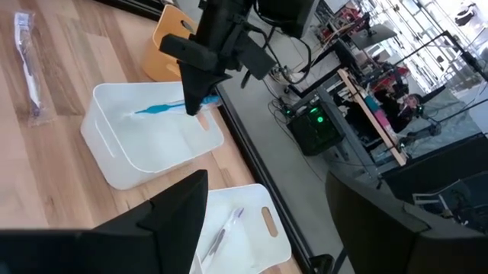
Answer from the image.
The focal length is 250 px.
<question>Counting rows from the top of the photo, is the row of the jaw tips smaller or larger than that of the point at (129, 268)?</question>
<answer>smaller</answer>
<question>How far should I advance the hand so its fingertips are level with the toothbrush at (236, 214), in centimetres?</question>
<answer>30.1</answer>
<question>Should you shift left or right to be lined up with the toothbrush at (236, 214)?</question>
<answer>left</answer>
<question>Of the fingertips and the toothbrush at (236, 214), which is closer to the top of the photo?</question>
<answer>the fingertips</answer>
